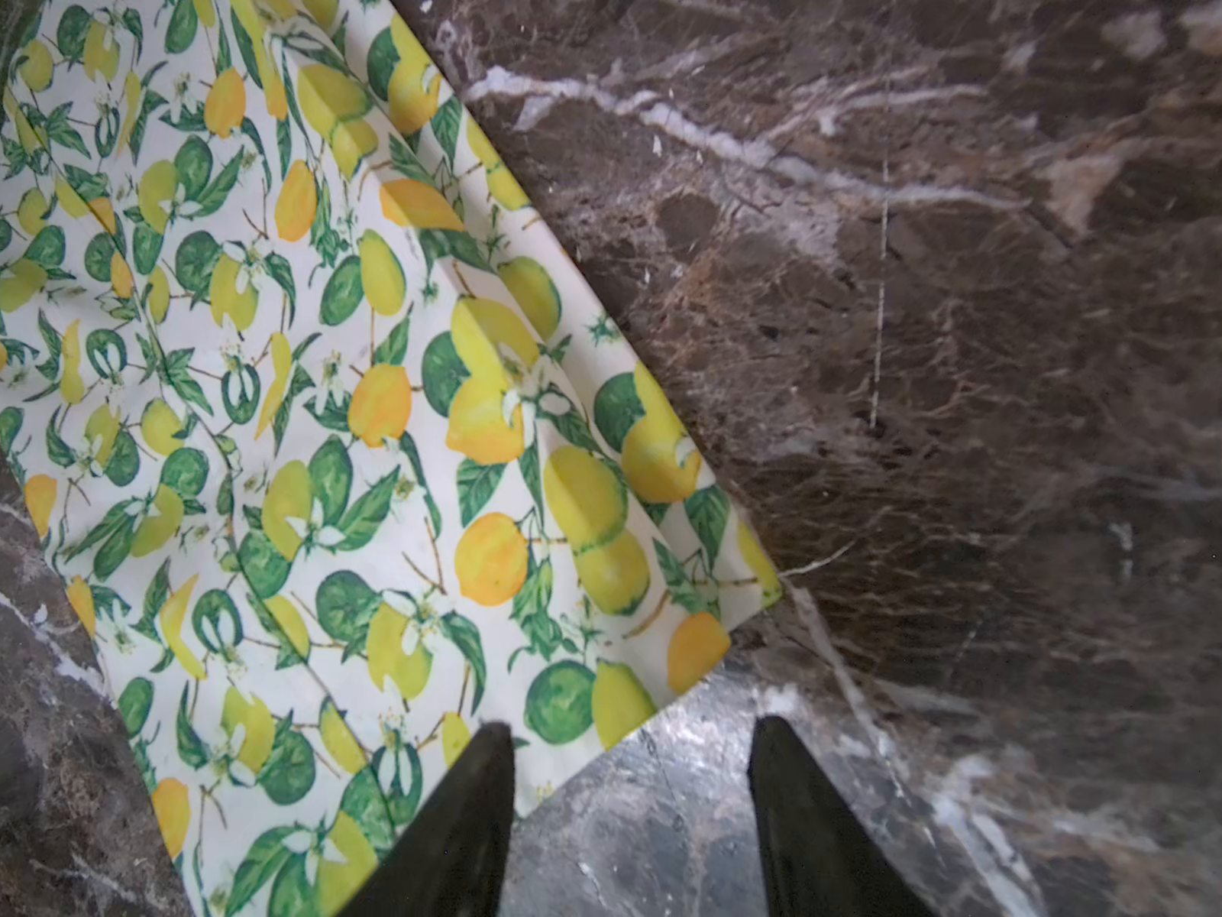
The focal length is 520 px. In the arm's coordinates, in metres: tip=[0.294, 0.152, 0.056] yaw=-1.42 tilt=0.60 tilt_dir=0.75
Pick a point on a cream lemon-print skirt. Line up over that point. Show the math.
Cream lemon-print skirt: at (386, 520)
Where the gripper would land: (647, 721)
Offset right in the image ≈ -0.079 m
Offset up in the image ≈ 0.035 m
Image right, in the arm's axes = (cos(yaw), sin(yaw)) = (cos(-1.42), sin(-1.42)) = (0.150, -0.989)
Image up, in the arm's axes = (-sin(yaw), cos(yaw)) = (0.989, 0.150)
Move = offset right * image right + offset up * image up = -0.079 * (0.150, -0.989) + 0.035 * (0.989, 0.150) = (0.023, 0.083) m
Goal = tip + move = (0.294, 0.152) + (0.023, 0.083) = (0.317, 0.235) m
Length of the move = sqrt(0.023^2 + 0.083^2) = 0.086 m
Lined up before moving (within 0.02 m)? 0.086 >= 0.02, so no
